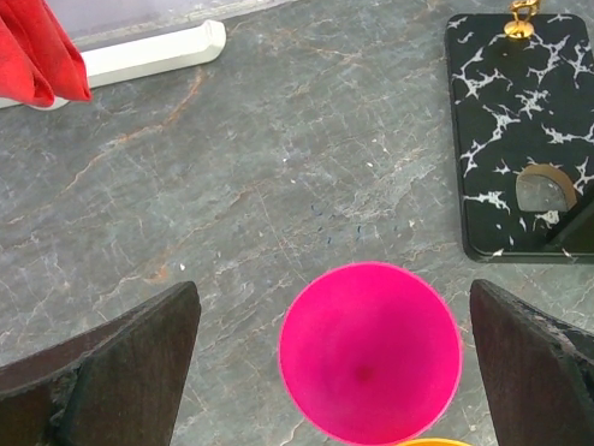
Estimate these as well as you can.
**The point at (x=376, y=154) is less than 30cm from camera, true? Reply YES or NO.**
NO

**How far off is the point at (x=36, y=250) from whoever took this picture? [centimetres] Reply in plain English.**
Seen from the camera, the point at (x=36, y=250) lies at a depth of 43.5cm.

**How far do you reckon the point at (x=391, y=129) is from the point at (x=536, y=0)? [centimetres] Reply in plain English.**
The vector from the point at (x=391, y=129) to the point at (x=536, y=0) has a length of 19.2cm.

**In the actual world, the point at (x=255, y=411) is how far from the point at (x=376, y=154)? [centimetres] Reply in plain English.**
The real-world distance between the point at (x=255, y=411) and the point at (x=376, y=154) is approximately 24.6cm.

